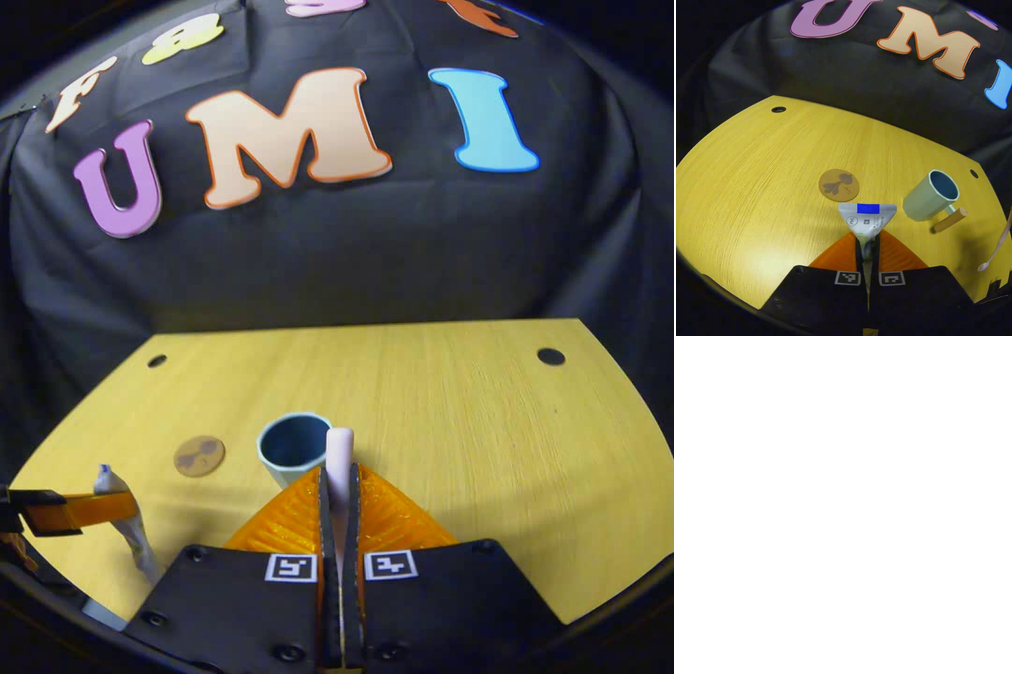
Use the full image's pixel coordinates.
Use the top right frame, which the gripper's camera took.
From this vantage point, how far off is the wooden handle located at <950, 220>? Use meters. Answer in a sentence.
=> The camera sees the wooden handle located at <950, 220> at a depth of 0.193 meters.
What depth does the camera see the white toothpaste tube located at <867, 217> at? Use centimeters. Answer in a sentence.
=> Looking through the camera, the white toothpaste tube located at <867, 217> is about 12.5 centimeters away.
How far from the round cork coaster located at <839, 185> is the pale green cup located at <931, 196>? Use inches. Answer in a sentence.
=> distance from the pale green cup located at <931, 196> to the round cork coaster located at <839, 185> is roughly 6.8 inches
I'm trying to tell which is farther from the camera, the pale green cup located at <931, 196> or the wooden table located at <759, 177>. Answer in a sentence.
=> Of the pale green cup located at <931, 196> and the wooden table located at <759, 177>, the one sitting further away is the wooden table.
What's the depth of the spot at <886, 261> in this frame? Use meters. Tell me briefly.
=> The depth of the spot at <886, 261> is 0.078 meters.
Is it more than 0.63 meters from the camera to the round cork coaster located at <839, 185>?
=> no
